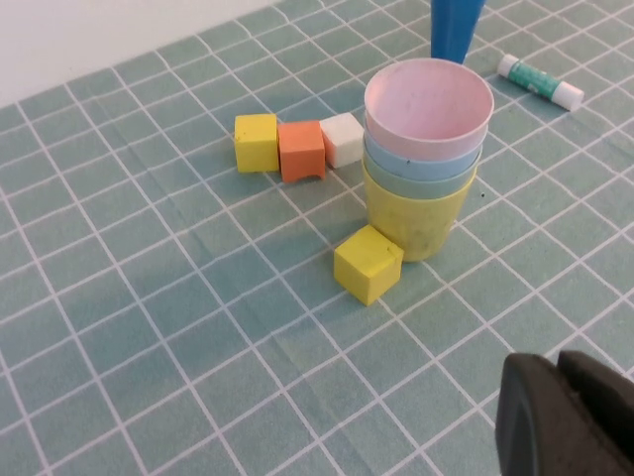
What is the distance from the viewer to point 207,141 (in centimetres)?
56.7

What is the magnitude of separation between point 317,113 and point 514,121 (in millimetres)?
188

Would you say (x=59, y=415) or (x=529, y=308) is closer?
(x=59, y=415)

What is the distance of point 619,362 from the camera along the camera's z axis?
41.5 centimetres

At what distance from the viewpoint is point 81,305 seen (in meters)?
0.451

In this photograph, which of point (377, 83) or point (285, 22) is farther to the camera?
point (285, 22)

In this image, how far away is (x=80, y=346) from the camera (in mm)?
429

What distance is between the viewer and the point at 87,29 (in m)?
0.611

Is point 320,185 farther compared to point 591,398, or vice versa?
point 320,185

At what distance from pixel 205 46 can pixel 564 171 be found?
0.397m

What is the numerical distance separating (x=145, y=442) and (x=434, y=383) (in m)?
0.191

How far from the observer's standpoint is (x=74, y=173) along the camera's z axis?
0.542 m

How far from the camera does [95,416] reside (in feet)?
1.299

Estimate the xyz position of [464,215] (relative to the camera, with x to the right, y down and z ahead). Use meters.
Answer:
(0.121, -0.024, 0.499)

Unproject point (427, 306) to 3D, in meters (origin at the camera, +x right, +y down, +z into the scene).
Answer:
(0.081, 0.046, 0.444)

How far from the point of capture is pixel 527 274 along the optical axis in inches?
18.18

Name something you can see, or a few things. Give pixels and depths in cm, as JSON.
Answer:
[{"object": "pale green cup", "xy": [422, 185], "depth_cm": 38.2}, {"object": "light blue cup", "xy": [422, 160], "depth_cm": 36.2}]
